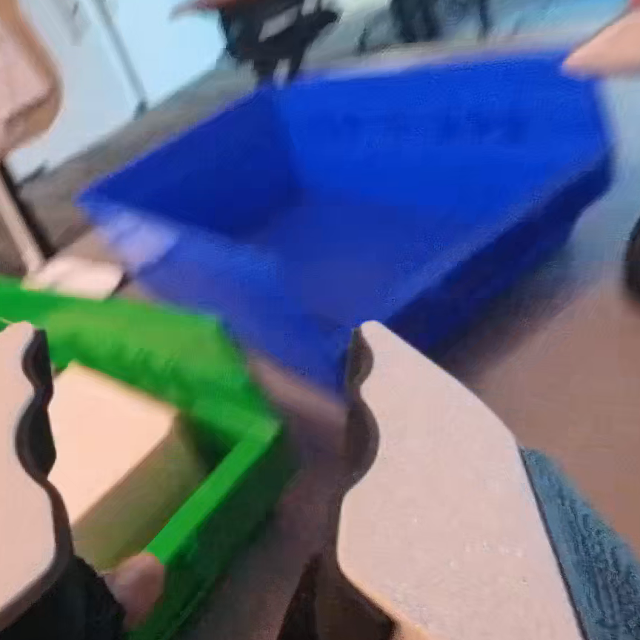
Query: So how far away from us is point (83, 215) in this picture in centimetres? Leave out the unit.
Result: 329.9
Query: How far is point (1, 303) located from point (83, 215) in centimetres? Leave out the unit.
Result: 323.8
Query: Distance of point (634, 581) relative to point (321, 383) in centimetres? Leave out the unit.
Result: 24.9
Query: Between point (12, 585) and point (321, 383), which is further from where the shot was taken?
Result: point (321, 383)
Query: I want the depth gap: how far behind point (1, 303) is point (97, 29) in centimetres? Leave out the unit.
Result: 435.9
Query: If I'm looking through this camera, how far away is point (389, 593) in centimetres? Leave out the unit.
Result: 6.9
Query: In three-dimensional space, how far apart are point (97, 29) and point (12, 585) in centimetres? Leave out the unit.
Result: 550.0
